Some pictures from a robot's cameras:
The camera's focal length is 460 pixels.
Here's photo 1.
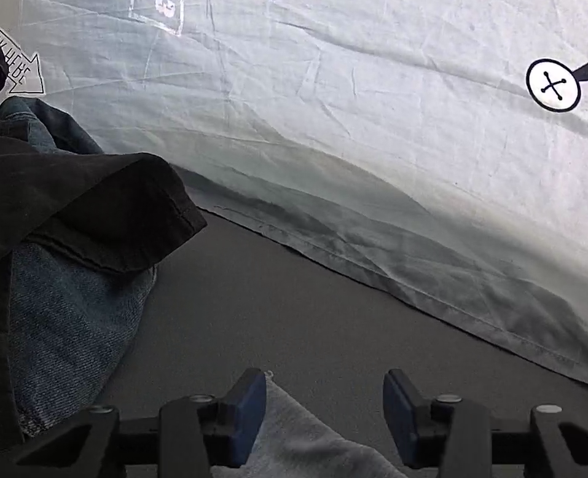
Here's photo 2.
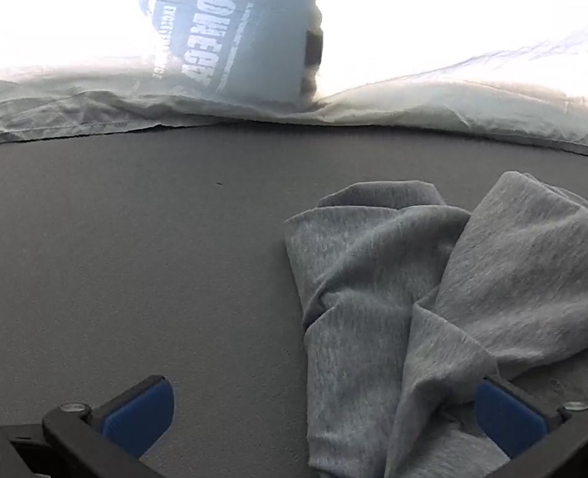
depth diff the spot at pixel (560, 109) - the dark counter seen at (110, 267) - 15.4 cm
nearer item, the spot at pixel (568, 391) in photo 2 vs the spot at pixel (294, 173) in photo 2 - the spot at pixel (568, 391) in photo 2
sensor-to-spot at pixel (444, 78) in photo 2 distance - 39.6 cm
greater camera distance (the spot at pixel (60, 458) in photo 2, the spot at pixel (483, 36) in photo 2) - the spot at pixel (483, 36) in photo 2
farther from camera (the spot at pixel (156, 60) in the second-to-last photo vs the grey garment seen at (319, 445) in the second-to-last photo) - the spot at pixel (156, 60) in the second-to-last photo
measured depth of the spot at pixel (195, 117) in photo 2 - 39.8 cm
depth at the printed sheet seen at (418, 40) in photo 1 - 23.1 cm
